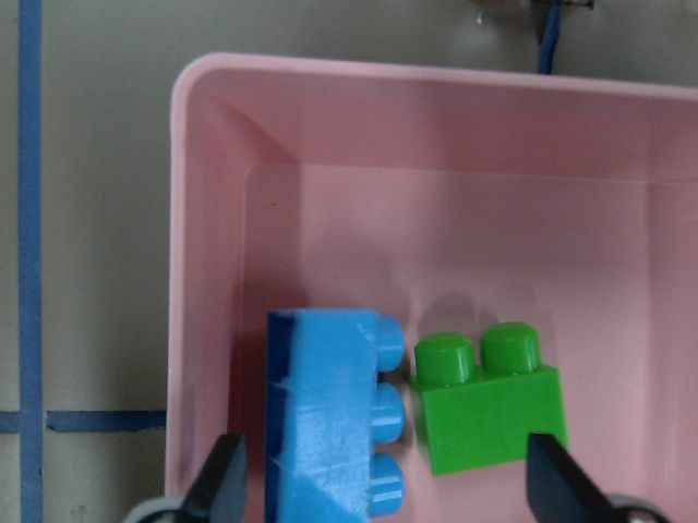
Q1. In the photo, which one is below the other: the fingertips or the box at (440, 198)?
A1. the fingertips

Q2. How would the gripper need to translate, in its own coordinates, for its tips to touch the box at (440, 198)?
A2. 1 inch to the right; 3 inches up; 4 inches forward

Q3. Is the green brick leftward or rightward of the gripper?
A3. right

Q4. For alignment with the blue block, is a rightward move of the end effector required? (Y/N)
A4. N

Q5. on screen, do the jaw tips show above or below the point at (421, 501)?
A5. above

